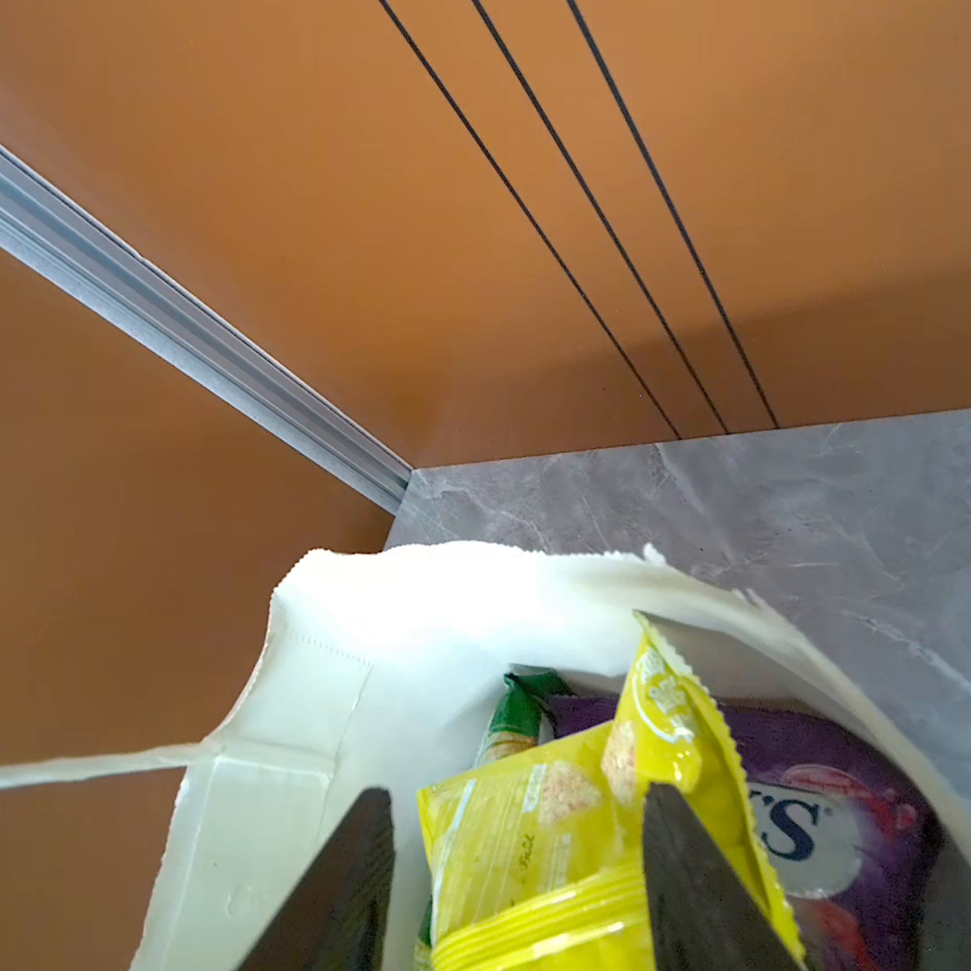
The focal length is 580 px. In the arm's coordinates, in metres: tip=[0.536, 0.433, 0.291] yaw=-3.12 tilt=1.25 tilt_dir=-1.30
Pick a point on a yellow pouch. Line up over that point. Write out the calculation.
Yellow pouch: at (528, 825)
Going straight down, the gripper lands at: (871, 932)
Gap right in the image: about -0.046 m
Gap up in the image: about 0.015 m
Image right, in the arm's axes = (cos(yaw), sin(yaw)) = (cos(-3.12), sin(-3.12)) = (-1.000, -0.022)
Image up, in the arm's axes = (-sin(yaw), cos(yaw)) = (0.022, -1.000)
Move = gap right * image right + gap up * image up = -0.046 * (-1.000, -0.022) + 0.015 * (0.022, -1.000) = (0.046, -0.014) m
Target = tip + move = (0.536, 0.433) + (0.046, -0.014) = (0.582, 0.419) m
Length of the move = sqrt(0.046^2 + (-0.014)^2) = 0.048 m
Lined up to begin with (within 0.02 m)? 0.048 >= 0.02, so no
